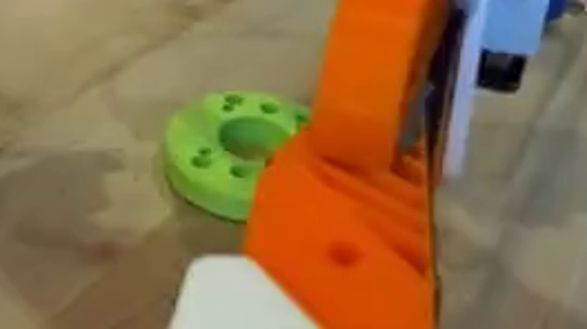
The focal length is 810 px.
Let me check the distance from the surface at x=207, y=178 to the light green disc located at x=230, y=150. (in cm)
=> 4.3 cm
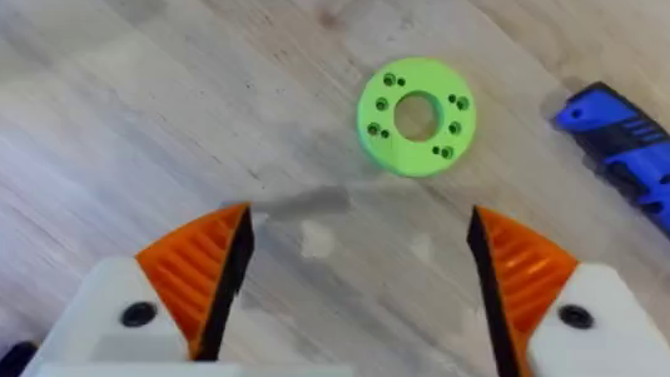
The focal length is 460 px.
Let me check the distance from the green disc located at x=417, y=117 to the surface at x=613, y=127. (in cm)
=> 14.1 cm
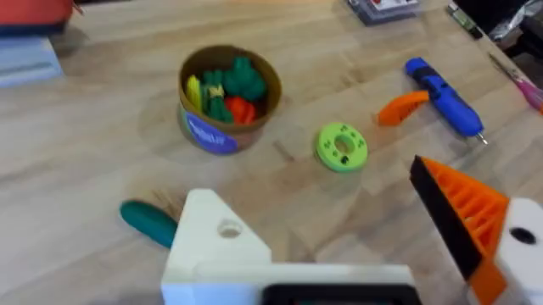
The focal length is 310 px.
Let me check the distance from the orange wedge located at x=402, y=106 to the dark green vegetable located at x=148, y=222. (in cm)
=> 45.4 cm
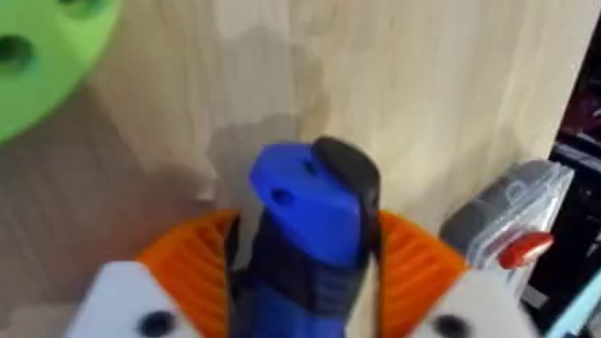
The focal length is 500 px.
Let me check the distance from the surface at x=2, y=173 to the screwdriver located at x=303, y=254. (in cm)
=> 9.4 cm
